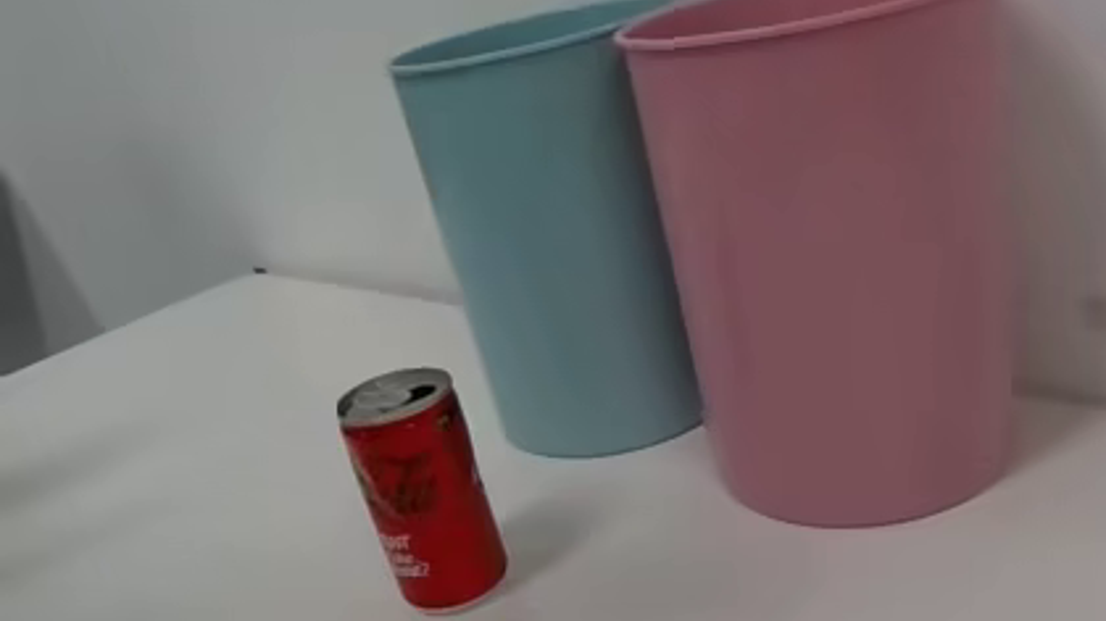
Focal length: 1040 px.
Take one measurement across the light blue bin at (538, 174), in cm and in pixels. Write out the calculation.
True span ~ 26.5 cm
Edge pixels: (523, 18), (631, 447)
Apparent span = sqrt((631 - 523)**2 + (447 - 18)**2) = 442 px
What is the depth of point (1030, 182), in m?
0.50
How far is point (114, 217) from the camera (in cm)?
132.8
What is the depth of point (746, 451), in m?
0.48
